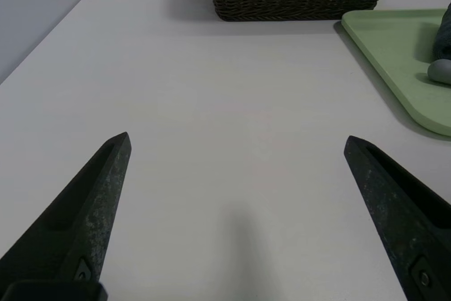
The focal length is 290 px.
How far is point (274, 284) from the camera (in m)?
0.165
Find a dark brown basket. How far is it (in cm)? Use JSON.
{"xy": [243, 4], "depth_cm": 40.6}
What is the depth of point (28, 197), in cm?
21.3
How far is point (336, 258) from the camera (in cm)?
17.5
